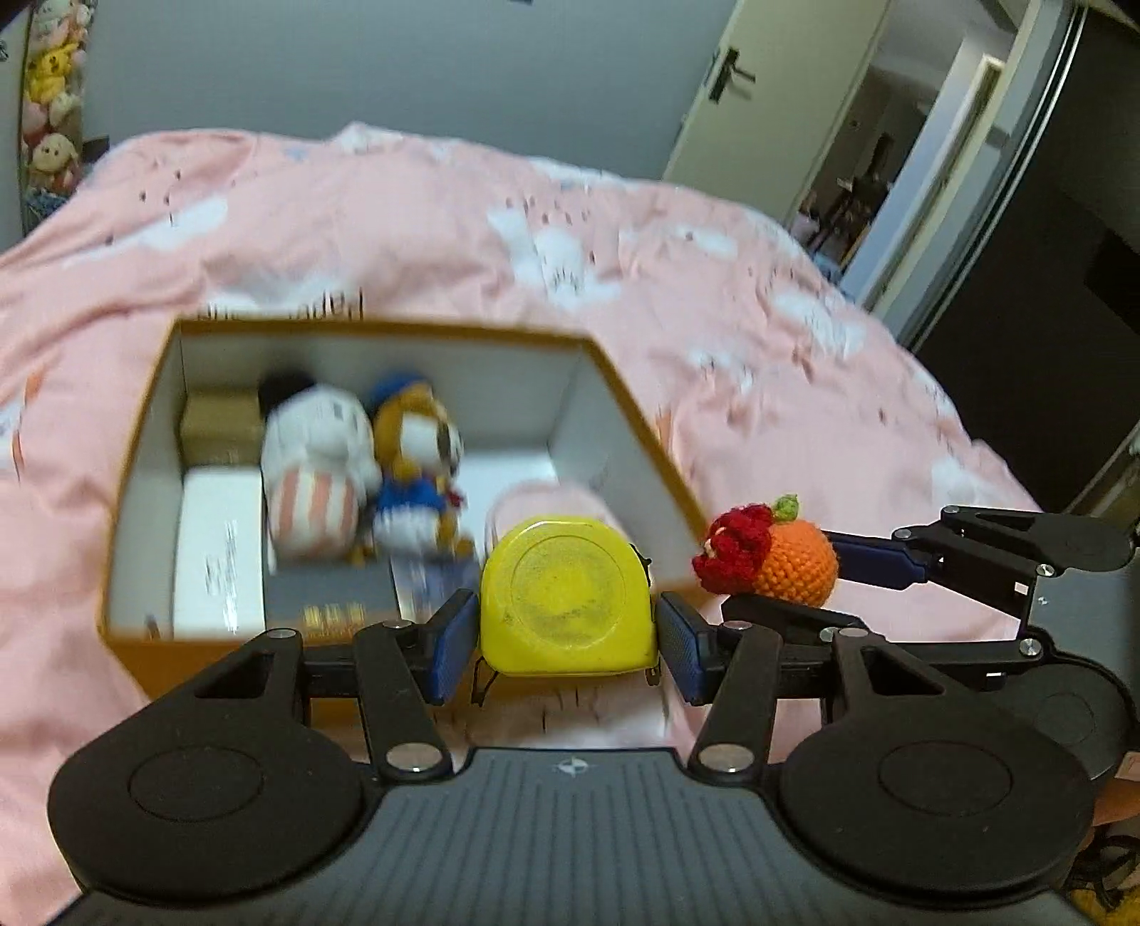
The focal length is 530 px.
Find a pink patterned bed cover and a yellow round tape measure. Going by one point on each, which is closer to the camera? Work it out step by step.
Pink patterned bed cover: at (769, 387), depth: about 60.1 cm
Yellow round tape measure: at (563, 605), depth: about 14.0 cm
Comparison: 14.0 < 60.1
Closer: yellow round tape measure
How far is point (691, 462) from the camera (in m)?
0.463
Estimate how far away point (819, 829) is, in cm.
4.4
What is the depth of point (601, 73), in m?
1.567
